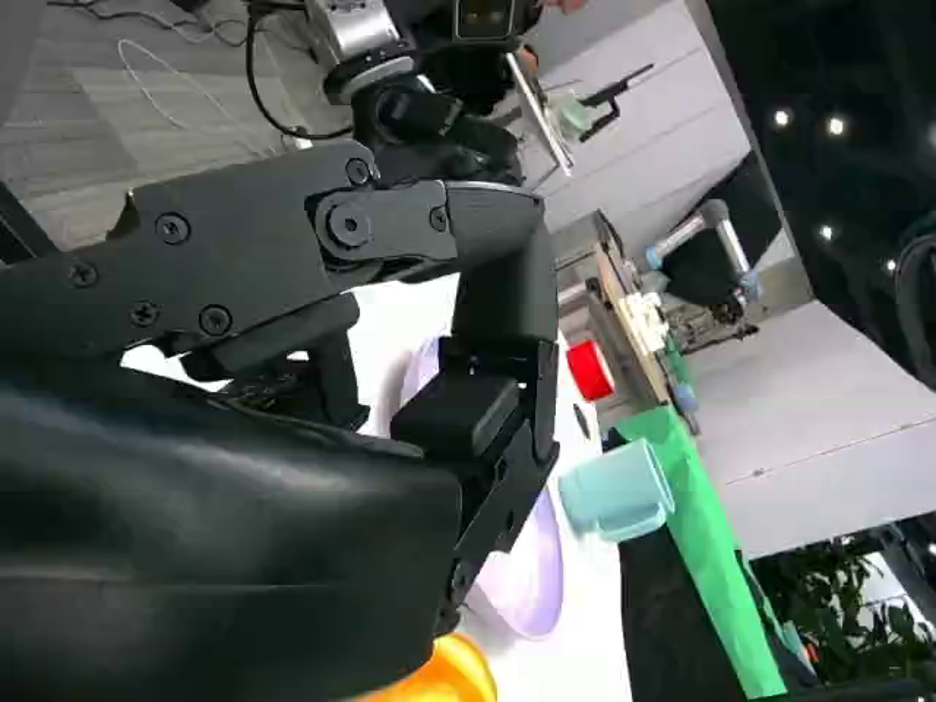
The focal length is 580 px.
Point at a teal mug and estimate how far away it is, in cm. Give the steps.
Location: (617, 493)
Opposite edges: (599, 456), (632, 539)
Apparent size = sqrt((632 - 599)^2 + (539 - 456)^2) = 89 px
Real size: about 8.9 cm
Distance from the camera = focal length * real size / apparent size = 580 * 8.9 / 89 = 58.0 cm
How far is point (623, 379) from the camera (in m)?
2.285
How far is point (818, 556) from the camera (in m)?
3.906
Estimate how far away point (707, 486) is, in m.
1.159
